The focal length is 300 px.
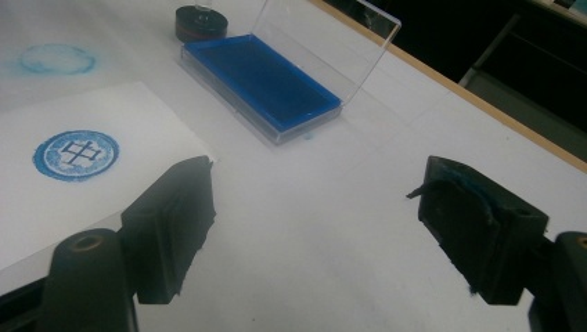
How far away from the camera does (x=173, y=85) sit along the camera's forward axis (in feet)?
0.84

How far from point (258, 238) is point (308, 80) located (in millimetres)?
171

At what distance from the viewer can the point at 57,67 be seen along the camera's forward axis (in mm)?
232

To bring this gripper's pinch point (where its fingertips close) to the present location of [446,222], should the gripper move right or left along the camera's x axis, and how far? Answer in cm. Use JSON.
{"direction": "right", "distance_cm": 3.6}

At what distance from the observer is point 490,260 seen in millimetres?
71

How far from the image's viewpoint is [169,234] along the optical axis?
6.7cm

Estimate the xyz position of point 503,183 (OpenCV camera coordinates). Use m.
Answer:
(0.209, 0.018, 0.297)

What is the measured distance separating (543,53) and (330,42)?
61.80 inches

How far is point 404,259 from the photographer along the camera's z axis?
0.657 feet

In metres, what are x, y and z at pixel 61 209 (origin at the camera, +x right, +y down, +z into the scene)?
(-0.123, 0.023, 0.159)

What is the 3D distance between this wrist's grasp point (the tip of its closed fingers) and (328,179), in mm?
121

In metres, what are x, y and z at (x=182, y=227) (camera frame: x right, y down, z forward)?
(-0.027, 0.015, 0.073)

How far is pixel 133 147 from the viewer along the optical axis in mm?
200

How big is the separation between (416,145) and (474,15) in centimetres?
154.7

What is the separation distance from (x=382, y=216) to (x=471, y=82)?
5.525 feet

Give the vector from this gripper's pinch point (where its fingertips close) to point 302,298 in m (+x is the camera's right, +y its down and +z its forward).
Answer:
(-0.004, 0.066, 0.051)

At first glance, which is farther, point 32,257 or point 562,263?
point 32,257

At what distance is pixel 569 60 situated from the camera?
130.8cm

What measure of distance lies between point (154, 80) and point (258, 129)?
9.8cm

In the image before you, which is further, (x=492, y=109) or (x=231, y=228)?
(x=492, y=109)

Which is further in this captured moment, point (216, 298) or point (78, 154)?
point (78, 154)

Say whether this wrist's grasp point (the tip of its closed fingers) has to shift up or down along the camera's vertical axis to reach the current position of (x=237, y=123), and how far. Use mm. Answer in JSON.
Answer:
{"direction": "up", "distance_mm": 41}

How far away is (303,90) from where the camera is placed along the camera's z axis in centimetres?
28.1

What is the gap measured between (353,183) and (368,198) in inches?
0.66

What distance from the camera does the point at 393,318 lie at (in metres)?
0.17

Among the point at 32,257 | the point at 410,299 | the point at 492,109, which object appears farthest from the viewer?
the point at 492,109

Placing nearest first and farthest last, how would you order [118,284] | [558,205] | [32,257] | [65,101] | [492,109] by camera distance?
1. [118,284]
2. [32,257]
3. [65,101]
4. [558,205]
5. [492,109]
